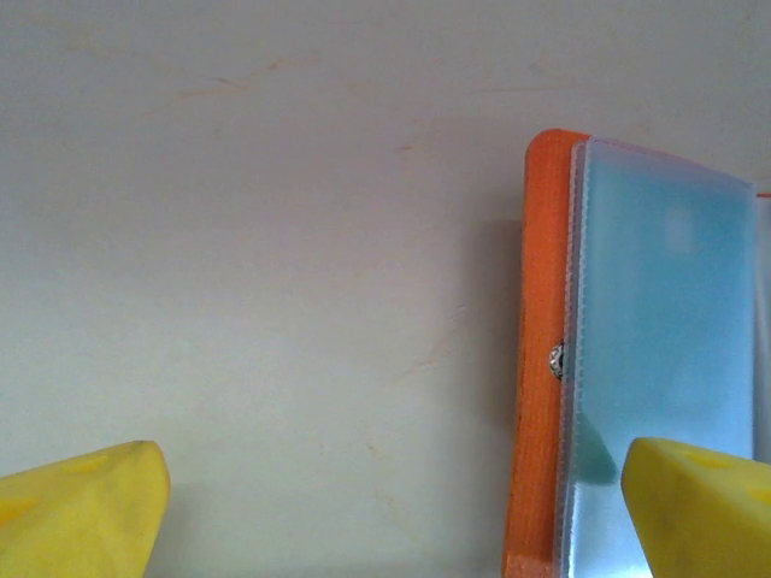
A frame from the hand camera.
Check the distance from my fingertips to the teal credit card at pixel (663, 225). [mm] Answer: 76 millimeters
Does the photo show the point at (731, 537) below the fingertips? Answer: yes
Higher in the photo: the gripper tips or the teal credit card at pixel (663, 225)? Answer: the teal credit card at pixel (663, 225)
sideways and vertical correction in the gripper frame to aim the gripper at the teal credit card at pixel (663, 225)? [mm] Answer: 58 millimeters right; 40 millimeters up
